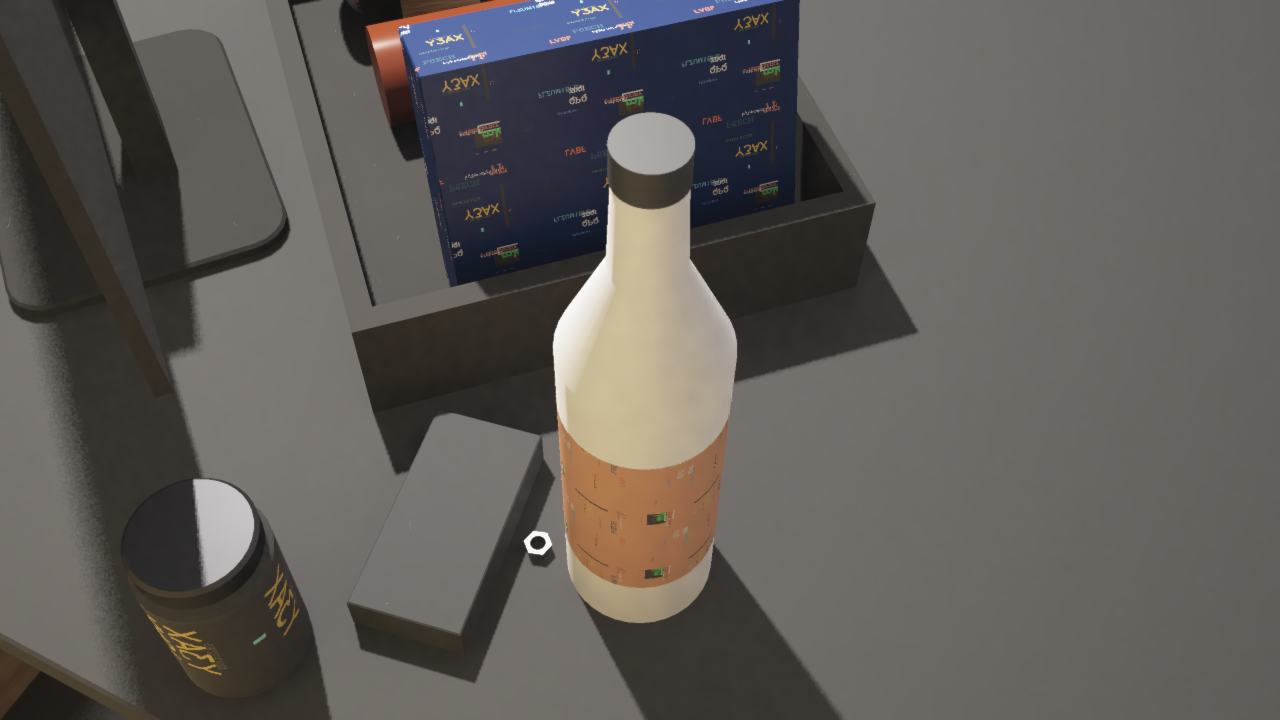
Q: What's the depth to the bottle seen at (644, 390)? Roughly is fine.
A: ~51 centimeters
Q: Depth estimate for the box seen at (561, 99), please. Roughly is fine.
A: ~67 centimeters
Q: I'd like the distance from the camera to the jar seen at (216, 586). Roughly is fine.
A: ~55 centimeters
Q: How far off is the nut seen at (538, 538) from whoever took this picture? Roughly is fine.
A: ~69 centimeters
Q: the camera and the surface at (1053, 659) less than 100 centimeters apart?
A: yes
